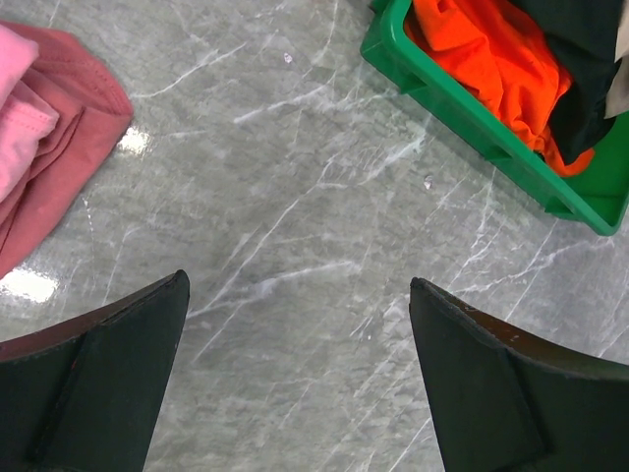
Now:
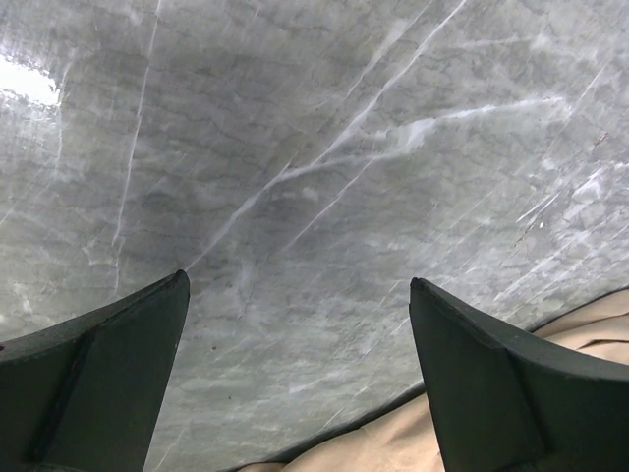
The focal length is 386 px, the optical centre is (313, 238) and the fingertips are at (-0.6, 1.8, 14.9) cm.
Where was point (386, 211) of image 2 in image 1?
[256, 334]
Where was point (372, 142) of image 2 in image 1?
[240, 293]
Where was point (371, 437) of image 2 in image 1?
out of view
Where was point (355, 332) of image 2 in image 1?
[249, 427]
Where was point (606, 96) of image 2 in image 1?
[379, 258]
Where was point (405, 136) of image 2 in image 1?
[259, 289]
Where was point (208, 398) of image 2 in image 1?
out of view
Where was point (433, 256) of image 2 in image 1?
[296, 363]
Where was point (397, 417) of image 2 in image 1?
out of view
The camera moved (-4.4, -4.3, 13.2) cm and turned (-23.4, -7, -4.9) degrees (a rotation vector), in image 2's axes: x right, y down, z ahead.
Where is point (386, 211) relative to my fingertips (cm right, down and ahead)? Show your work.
Match in image 1: (256, 334)
Lens distortion: small
Without the rotation = (256, 334) rotated by (23.4, 7, 4.9) degrees = (304, 171)
Shift in x = 304 - 386 = -82 px
Pixels from centre = 304 - 313 = -9 px
Depth = (focal length * move right - pixels from centre * move ahead) / shift = (386 * (-4.4) - (-9) * 13.2) / (-82) = (-1698.4 - (-118.8)) / (-82) = -1579.6 / (-82) = 19.3 cm
Right of the camera = (x - centre x) * depth / focal length = (386 - 313) * 19.3 / 386 = 3.7 cm
Down from the camera = (y - centre y) * depth / focal length = (211 - 238) * 19.3 / 386 = -1.4 cm
Offset = (right, down, depth) - fingertips = (3.7, -1.4, 19.3) - (-0.6, 1.8, 14.9) = (4.3, -3.2, 4.4) cm
Between the fingers? no
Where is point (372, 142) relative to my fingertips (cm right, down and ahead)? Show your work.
Match in image 1: (240, 293)
Lens distortion: small
Without the rotation = (240, 293) rotated by (23.4, 7, 4.9) degrees = (290, 128)
Shift in x = 290 - 372 = -82 px
Pixels from centre = 290 - 313 = -23 px
Depth = (focal length * move right - pixels from centre * move ahead) / shift = (386 * (-4.4) - (-23) * 13.2) / (-82) = (-1698.4 - (-303.6)) / (-82) = -1394.8 / (-82) = 17.0 cm
Right of the camera = (x - centre x) * depth / focal length = (372 - 313) * 17.0 / 386 = 2.6 cm
Down from the camera = (y - centre y) * depth / focal length = (142 - 238) * 17.0 / 386 = -4.2 cm
Offset = (right, down, depth) - fingertips = (2.6, -4.2, 17.0) - (-0.6, 1.8, 14.9) = (3.2, -6.0, 2.1) cm
Between the fingers? no
